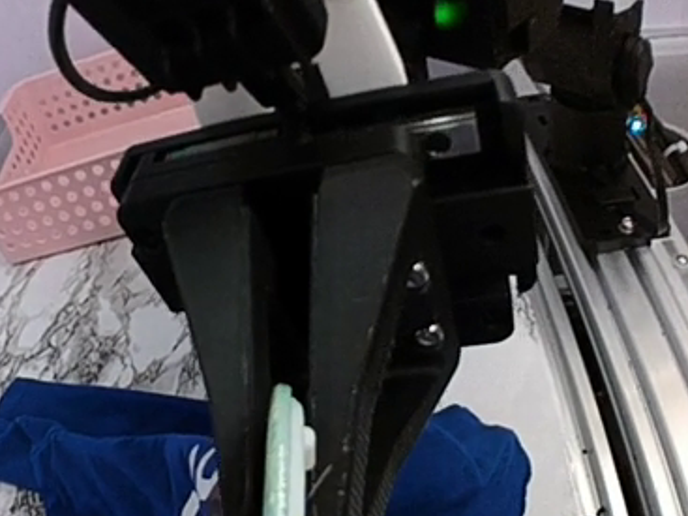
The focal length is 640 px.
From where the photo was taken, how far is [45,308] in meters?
0.450

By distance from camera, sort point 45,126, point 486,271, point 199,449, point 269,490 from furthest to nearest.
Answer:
point 45,126, point 199,449, point 486,271, point 269,490

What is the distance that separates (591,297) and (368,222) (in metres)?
0.320

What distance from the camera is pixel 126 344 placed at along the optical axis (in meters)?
0.411

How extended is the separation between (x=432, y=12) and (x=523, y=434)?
21.4cm

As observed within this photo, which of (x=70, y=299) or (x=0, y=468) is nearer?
(x=0, y=468)

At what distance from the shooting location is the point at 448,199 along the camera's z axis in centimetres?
14.1

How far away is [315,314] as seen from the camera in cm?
11.3

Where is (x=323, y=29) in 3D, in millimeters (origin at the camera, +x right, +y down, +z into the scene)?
(-3, -39, 105)

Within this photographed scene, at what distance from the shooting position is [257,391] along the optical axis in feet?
0.369

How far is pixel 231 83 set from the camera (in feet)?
0.363

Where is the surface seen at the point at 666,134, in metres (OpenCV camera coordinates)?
(0.277, -0.104, 0.494)

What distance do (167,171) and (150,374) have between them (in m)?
0.277

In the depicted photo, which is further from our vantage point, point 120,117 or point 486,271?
point 120,117

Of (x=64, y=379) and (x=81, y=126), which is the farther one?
(x=81, y=126)

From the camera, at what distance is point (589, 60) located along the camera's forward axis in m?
0.380

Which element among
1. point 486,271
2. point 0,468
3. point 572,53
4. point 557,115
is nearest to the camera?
point 486,271

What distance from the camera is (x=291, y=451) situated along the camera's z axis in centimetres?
9.2

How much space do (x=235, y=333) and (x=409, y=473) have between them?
118 mm

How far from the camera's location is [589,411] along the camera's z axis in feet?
1.153

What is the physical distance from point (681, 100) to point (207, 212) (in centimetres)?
54.3

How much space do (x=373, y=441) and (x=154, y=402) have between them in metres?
0.258

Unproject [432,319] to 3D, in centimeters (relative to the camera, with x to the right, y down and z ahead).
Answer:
(2.0, 1.4, 14.1)
